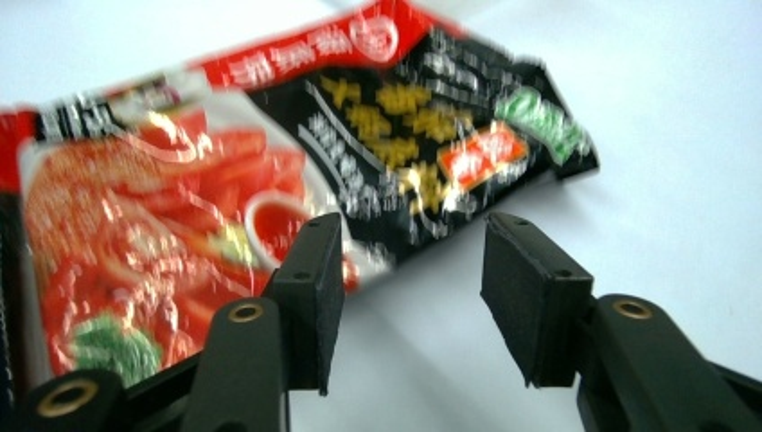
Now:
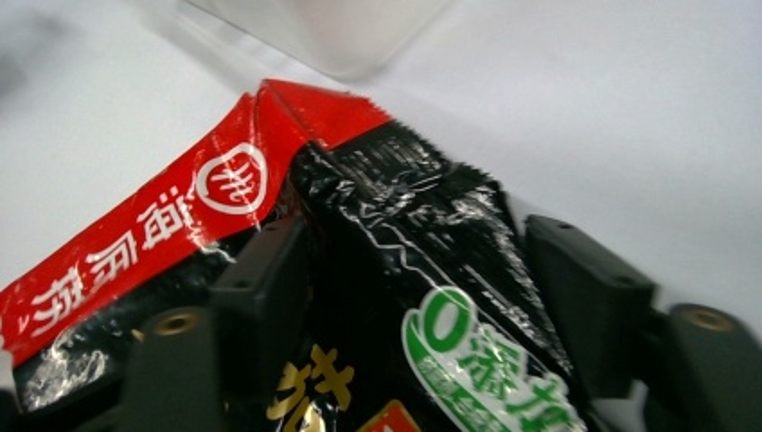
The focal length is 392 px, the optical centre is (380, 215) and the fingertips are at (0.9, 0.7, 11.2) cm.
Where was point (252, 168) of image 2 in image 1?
[387, 37]
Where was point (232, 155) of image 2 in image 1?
[375, 27]
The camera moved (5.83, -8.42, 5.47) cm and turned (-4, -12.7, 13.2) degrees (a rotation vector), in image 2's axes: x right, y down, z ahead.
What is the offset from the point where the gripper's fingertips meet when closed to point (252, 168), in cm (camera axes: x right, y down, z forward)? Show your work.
Same point in image 1: (387, 37)
Lens distortion: small
Without the rotation = (387, 37) rotated by (4, 12.7, -13.2) degrees = (430, -7)
Parallax in x = 430 − 252 = 178 px
Pixels from centre = 430 − 380 = 50 px
Depth = (focal length × move right − pixels from centre × move ahead) / parallax = (392 × 5.83 − 50 × 5.47) / 178 = (2285.36 − 273.5) / 178 = 2011.86 / 178 = 11.3 cm
Right of the camera = (x − centre x) × depth / focal length = (252 − 380) × 11.3 / 392 = -3.7 cm
Down from the camera = (y − centre y) × depth / focal length = (168 − 215) × 11.3 / 392 = -1.4 cm
From the fingertips = (right, down, depth) − fingertips = (-3.7, -1.4, 11.3) − (0.9, 0.7, 11.2) = (-4.6, -2.1, 0.1) cm
Between the fingers? no
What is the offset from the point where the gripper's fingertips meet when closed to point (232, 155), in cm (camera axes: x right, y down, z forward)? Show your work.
Same point in image 1: (375, 27)
Lens distortion: small
Without the rotation = (375, 27) rotated by (4, 12.7, -13.2) degrees = (415, -14)
Parallax in x = 415 − 232 = 183 px
Pixels from centre = 415 − 380 = 35 px
Depth = (focal length × move right − pixels from centre × move ahead) / parallax = (392 × 5.83 − 35 × 5.47) / 183 = (2285.36 − 191.45) / 183 = 2093.91 / 183 = 11.4 cm
Right of the camera = (x − centre x) × depth / focal length = (232 − 380) × 11.4 / 392 = -4.3 cm
Down from the camera = (y − centre y) × depth / focal length = (155 − 215) × 11.4 / 392 = -1.7 cm
From the fingertips = (right, down, depth) − fingertips = (-4.3, -1.7, 11.4) − (0.9, 0.7, 11.2) = (-5.2, -2.4, 0.2) cm
Between the fingers? no
